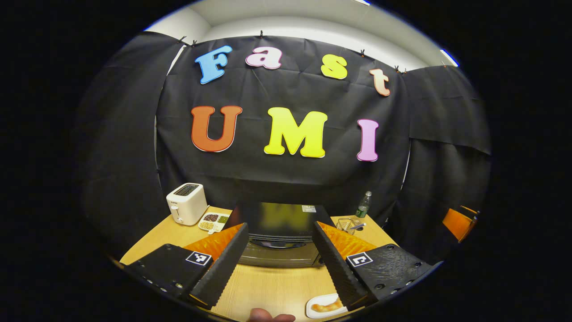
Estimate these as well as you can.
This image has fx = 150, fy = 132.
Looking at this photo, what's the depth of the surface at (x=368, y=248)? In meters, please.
0.076 m
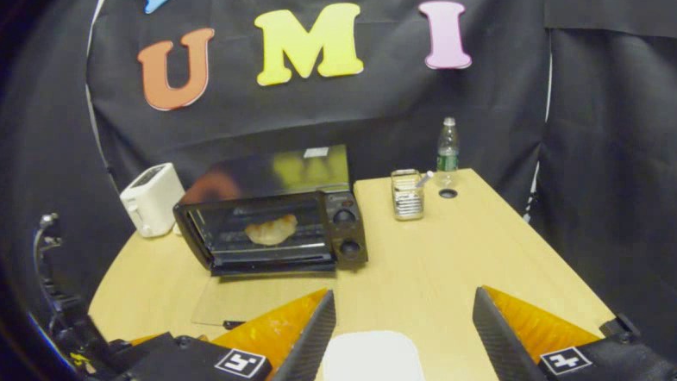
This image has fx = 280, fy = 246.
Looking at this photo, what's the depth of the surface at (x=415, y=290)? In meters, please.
0.442 m
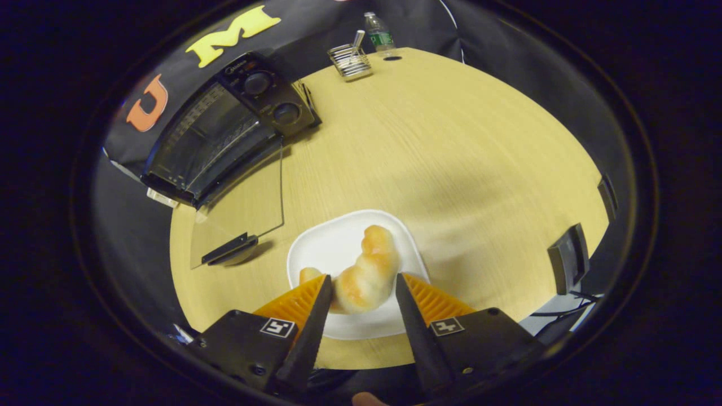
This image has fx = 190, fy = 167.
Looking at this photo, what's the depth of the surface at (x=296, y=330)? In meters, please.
0.065 m
